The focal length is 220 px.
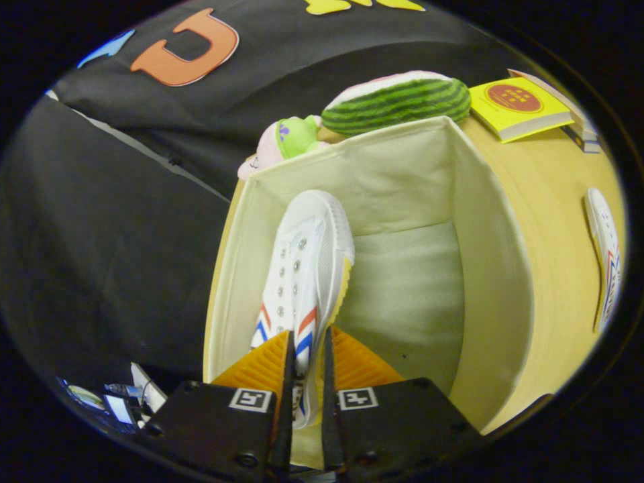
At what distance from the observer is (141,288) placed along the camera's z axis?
0.564 meters

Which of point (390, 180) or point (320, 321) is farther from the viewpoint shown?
point (390, 180)

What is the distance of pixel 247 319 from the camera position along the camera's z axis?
18.6cm

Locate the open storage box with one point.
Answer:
(490, 267)

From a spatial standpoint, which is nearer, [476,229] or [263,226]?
[476,229]

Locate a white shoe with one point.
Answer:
[305, 267]

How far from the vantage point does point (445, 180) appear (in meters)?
0.184

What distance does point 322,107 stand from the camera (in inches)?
19.25

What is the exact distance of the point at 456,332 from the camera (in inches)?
7.18

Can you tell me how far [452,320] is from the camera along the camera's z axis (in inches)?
7.55

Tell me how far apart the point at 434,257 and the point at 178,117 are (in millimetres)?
782

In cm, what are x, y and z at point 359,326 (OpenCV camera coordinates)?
(4.7, 11.8, 24.2)

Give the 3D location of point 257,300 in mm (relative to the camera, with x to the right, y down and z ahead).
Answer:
(-64, 68, 203)

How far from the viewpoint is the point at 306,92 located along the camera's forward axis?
0.440 m

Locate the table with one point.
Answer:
[549, 201]

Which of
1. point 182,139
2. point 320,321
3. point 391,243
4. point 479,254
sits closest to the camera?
point 320,321

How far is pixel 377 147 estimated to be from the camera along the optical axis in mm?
166

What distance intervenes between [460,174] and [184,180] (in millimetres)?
917

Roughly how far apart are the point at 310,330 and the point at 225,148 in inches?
28.83

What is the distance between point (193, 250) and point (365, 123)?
79.8 centimetres
